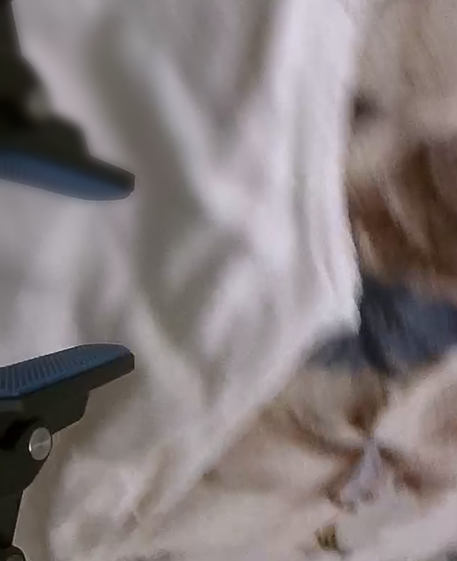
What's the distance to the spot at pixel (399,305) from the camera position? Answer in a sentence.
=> From the viewpoint of this photo, the spot at pixel (399,305) is 0.155 meters away.
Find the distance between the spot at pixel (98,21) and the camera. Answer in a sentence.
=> The camera sees the spot at pixel (98,21) at a depth of 0.116 meters.
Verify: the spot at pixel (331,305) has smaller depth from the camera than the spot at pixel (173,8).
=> no
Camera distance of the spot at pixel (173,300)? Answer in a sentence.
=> Along the camera's viewing axis, the spot at pixel (173,300) is 0.152 meters out.
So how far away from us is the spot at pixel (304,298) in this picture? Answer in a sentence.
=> The photo places the spot at pixel (304,298) at a depth of 0.152 meters.
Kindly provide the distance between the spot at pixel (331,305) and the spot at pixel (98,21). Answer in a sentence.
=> Between the spot at pixel (331,305) and the spot at pixel (98,21), the distance is 0.126 meters.
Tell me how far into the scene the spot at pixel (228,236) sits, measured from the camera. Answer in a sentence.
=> The range from the camera to the spot at pixel (228,236) is 0.140 meters.
